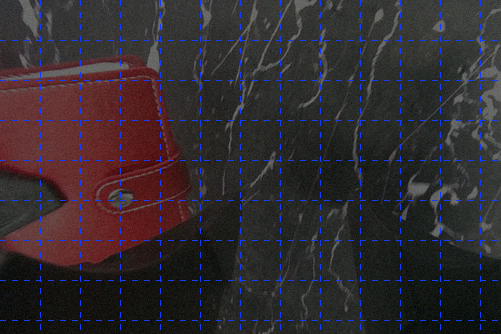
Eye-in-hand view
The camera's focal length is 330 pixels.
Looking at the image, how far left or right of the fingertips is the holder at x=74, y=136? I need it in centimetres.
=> 9 centimetres to the left.
